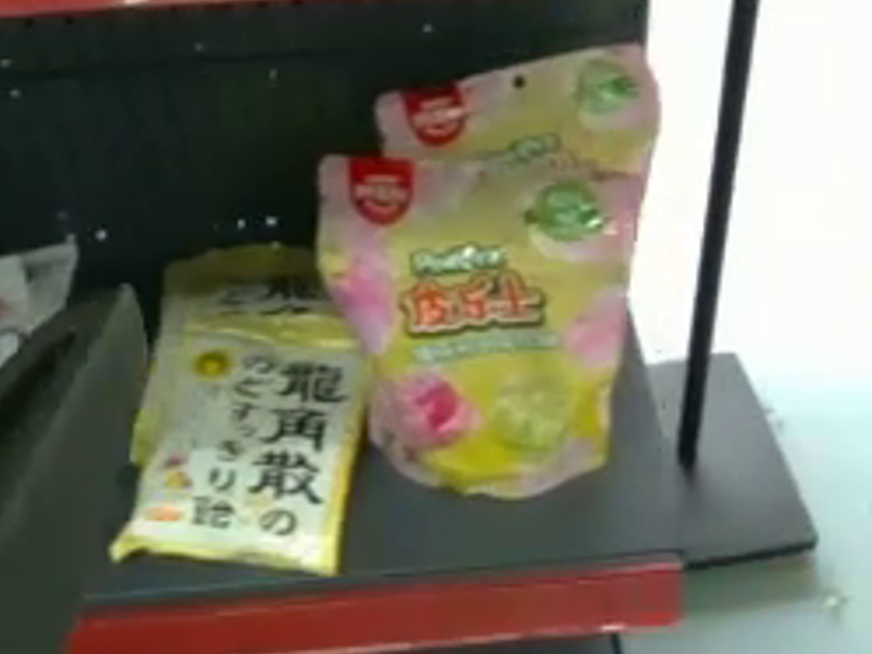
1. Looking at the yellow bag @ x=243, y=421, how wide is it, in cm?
About 11.8 cm.
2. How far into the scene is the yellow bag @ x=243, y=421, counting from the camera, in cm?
About 71.0 cm.
